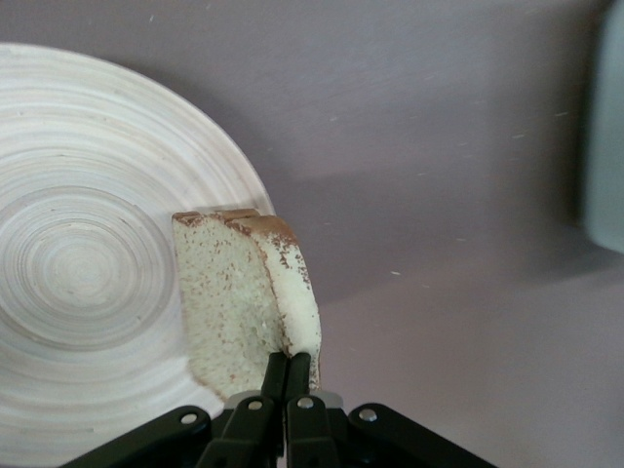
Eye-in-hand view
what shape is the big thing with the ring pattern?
round
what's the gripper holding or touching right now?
a slice of bread
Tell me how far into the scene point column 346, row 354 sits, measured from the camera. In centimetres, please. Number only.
36.8
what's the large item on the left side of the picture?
a plate
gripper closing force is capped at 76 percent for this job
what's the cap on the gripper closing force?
76 percent
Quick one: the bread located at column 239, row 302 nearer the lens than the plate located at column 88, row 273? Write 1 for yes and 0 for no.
1
